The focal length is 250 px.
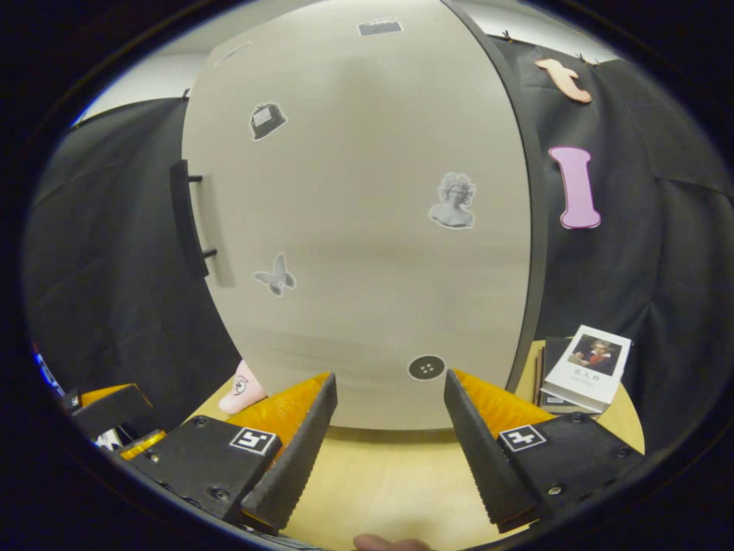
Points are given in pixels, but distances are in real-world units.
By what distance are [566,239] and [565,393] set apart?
49.8 cm

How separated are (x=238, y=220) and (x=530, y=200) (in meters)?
0.235

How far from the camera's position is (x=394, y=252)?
176mm

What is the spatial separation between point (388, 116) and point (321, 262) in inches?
5.31

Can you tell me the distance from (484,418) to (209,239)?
0.270 metres

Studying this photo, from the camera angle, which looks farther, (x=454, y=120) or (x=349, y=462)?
(x=349, y=462)

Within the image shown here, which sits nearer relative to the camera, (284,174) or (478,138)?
(478,138)

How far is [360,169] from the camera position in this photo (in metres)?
0.158

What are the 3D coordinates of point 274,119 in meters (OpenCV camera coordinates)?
(-0.079, -0.145, 0.153)

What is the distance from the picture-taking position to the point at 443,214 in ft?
0.519

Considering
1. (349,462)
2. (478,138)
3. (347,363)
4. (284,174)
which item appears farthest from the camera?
(349,462)

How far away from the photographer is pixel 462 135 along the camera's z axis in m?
0.133

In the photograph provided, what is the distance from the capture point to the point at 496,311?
17.6cm

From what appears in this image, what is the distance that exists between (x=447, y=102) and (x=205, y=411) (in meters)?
0.783

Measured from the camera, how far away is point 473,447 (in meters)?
0.073

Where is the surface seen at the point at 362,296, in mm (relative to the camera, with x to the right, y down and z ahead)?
(-3, 19, 196)

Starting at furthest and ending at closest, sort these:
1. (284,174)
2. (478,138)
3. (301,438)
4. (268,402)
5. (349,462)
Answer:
(349,462)
(284,174)
(478,138)
(268,402)
(301,438)

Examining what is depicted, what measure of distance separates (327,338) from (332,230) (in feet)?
0.369

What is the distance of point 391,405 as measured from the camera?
9.64 inches

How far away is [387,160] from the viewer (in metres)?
0.151

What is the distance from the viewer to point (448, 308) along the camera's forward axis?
0.604 feet

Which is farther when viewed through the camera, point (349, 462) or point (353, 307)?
point (349, 462)

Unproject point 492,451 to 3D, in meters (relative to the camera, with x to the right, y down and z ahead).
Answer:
(0.042, 0.070, 0.056)
